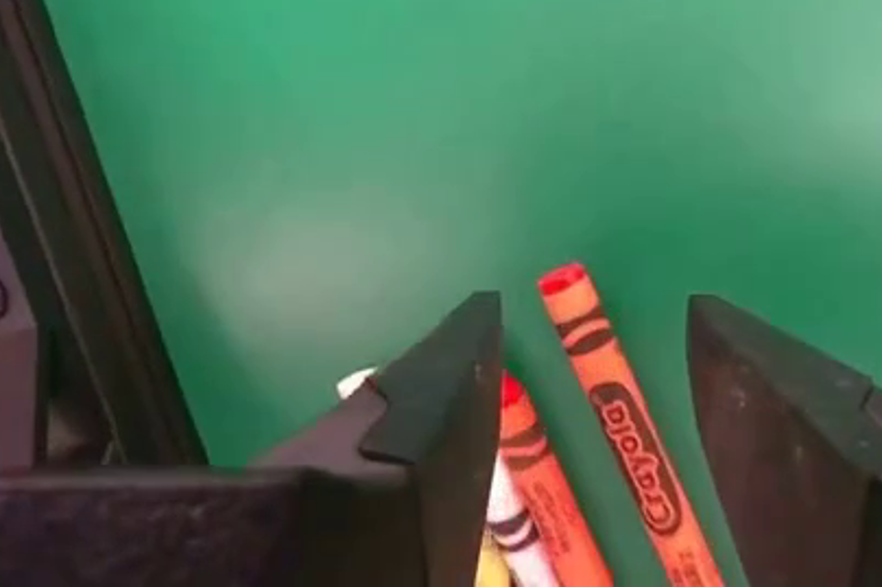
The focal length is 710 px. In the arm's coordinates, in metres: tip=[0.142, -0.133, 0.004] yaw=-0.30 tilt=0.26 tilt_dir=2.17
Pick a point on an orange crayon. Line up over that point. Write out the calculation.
Orange crayon: pixel (608, 417)
Spot straight below the gripper: (601, 312)
Gap right in the image ≈ 0.002 m
Gap up in the image ≈ -0.017 m
Image right, in the arm's axes = (cos(yaw), sin(yaw)) = (cos(-0.30), sin(-0.30)) = (0.955, -0.296)
Image up, in the arm's axes = (-sin(yaw), cos(yaw)) = (0.296, 0.955)
Move = gap right × image right + gap up × image up = 0.002 × (0.955, -0.296) + (-0.017) × (0.296, 0.955) = (-0.003, -0.017) m
Goal = tip + move = (0.142, -0.133) + (-0.003, -0.017) = (0.139, -0.150) m
Distance to move = √((-0.003)² + (-0.017)²) = 0.017 m
Already lined up (within 0.02 m)? 0.017 < 0.02, so yes
